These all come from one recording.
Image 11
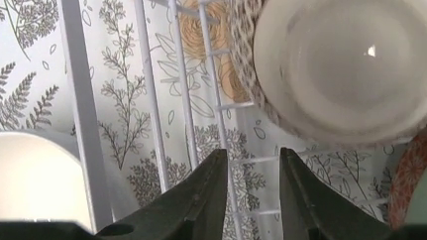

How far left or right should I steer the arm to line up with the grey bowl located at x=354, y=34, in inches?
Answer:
right by 1.4
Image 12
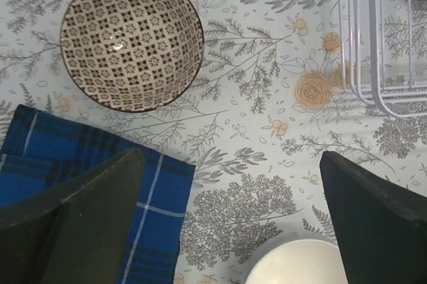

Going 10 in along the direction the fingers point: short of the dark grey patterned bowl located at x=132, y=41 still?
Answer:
no
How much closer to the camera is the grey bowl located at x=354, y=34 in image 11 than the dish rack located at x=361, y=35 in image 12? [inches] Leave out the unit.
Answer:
9.1
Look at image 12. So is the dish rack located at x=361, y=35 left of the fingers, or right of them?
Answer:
right
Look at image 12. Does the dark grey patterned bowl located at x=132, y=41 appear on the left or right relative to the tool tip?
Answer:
left
